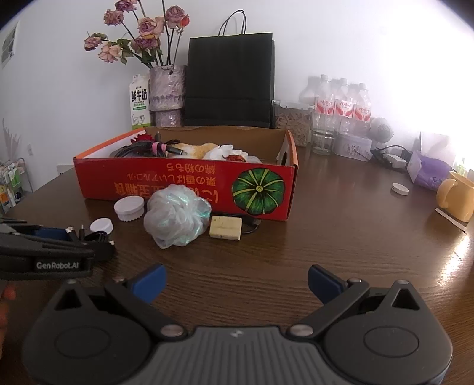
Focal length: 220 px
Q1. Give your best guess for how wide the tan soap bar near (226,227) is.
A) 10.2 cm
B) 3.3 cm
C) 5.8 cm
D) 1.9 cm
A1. B

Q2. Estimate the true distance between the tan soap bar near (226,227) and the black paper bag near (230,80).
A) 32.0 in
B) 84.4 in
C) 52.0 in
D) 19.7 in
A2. D

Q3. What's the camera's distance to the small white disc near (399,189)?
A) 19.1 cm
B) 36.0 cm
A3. B

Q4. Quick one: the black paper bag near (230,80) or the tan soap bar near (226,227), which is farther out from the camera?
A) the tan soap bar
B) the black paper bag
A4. B

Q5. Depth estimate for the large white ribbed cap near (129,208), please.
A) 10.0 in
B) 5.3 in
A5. A

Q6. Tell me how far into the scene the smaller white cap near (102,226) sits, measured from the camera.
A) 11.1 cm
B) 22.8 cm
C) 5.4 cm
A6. B

